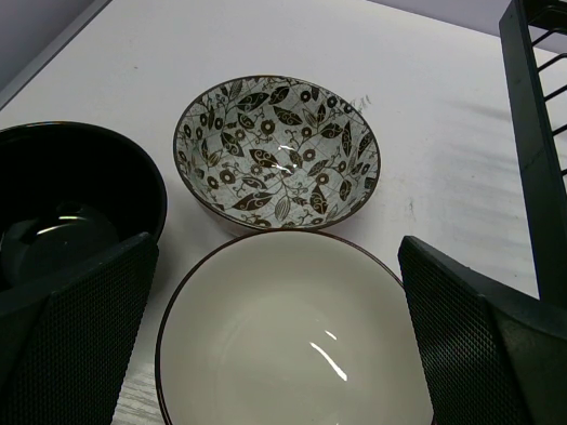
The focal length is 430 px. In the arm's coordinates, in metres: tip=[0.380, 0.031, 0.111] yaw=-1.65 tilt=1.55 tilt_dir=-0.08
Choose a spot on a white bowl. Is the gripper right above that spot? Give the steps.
White bowl: pixel (288, 352)
Where the gripper would land: (257, 326)
Error right in the image ≈ 0.018 m
Error up in the image ≈ -0.010 m
Image right, in the arm's axes = (cos(yaw), sin(yaw)) = (cos(-1.65), sin(-1.65)) = (-0.079, -0.997)
Image up, in the arm's axes = (-sin(yaw), cos(yaw)) = (0.997, -0.079)
Move = error right * image right + error up * image up = 0.018 * (-0.079, -0.997) + (-0.010) * (0.997, -0.079) = (-0.011, -0.017) m
New position = tip + move = (0.380, 0.031) + (-0.011, -0.017) = (0.369, 0.014) m
Length of the move = sqrt((-0.011)^2 + (-0.017)^2) = 0.02025 m
Lined up (within 0.02 m)? 0.02025 >= 0.02, so no
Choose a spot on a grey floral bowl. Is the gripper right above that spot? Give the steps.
Grey floral bowl: pixel (274, 151)
Where the gripper would land: (257, 326)
Error right in the image ≈ 0.005 m
Error up in the image ≈ 0.127 m
Image right, in the arm's axes = (cos(yaw), sin(yaw)) = (cos(-1.65), sin(-1.65)) = (-0.079, -0.997)
Image up, in the arm's axes = (-sin(yaw), cos(yaw)) = (0.997, -0.079)
Move = error right * image right + error up * image up = 0.005 * (-0.079, -0.997) + 0.127 * (0.997, -0.079) = (0.126, -0.015) m
New position = tip + move = (0.380, 0.031) + (0.126, -0.015) = (0.506, 0.016) m
Length of the move = sqrt(0.126^2 + (-0.015)^2) = 0.127 m
Lined up (within 0.02 m)? 0.127 >= 0.02, so no
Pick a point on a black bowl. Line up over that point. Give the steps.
Black bowl: pixel (48, 195)
Where the gripper would land: (257, 326)
Error right in the image ≈ -0.120 m
Error up in the image ≈ 0.064 m
Image right, in the arm's axes = (cos(yaw), sin(yaw)) = (cos(-1.65), sin(-1.65)) = (-0.079, -0.997)
Image up, in the arm's axes = (-sin(yaw), cos(yaw)) = (0.997, -0.079)
Move = error right * image right + error up * image up = -0.120 * (-0.079, -0.997) + 0.064 * (0.997, -0.079) = (0.073, 0.115) m
New position = tip + move = (0.380, 0.031) + (0.073, 0.115) = (0.453, 0.146) m
Length of the move = sqrt(0.073^2 + 0.115^2) = 0.136 m
Already lined up (within 0.02 m)? 0.136 >= 0.02, so no
